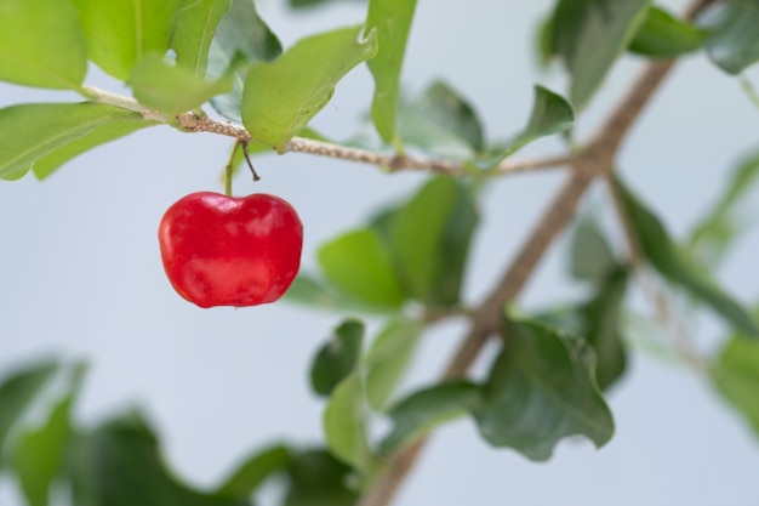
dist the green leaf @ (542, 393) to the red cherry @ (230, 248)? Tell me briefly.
3.4 inches
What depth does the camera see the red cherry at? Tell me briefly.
Maybe 9.2 inches.
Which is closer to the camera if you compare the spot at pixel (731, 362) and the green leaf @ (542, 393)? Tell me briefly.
The green leaf @ (542, 393) is closest.
